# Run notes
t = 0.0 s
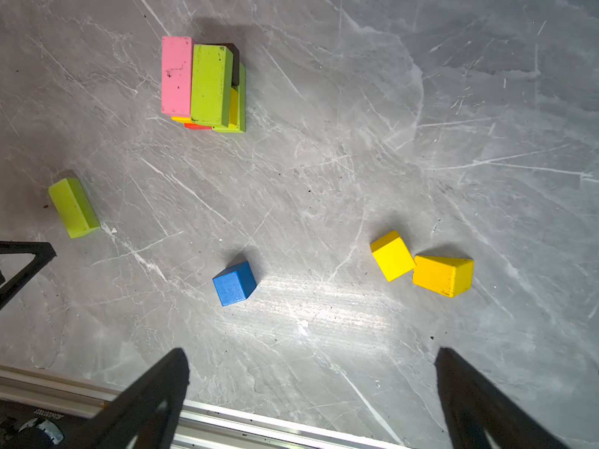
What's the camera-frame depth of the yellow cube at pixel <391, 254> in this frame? Approx. 226 mm.
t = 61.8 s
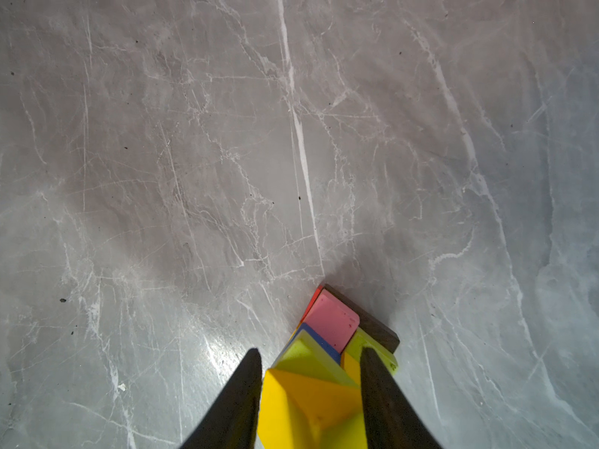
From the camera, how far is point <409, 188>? Approx. 193 mm.
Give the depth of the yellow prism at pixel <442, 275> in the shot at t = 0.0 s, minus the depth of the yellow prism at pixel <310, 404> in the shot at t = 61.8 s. 133 mm.
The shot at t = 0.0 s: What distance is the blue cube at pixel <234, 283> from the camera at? Approx. 262 mm.
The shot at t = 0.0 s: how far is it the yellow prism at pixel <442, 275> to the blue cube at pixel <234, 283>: Approx. 202 mm.
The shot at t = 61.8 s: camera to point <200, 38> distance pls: Approx. 235 mm.
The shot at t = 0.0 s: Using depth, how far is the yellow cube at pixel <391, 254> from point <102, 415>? Approx. 209 mm.
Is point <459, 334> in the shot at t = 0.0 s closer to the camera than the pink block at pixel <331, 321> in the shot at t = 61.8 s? No.
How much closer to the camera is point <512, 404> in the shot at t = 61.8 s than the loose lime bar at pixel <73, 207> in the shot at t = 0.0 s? 130 mm.
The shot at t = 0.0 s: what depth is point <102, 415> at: Approx. 68 mm.
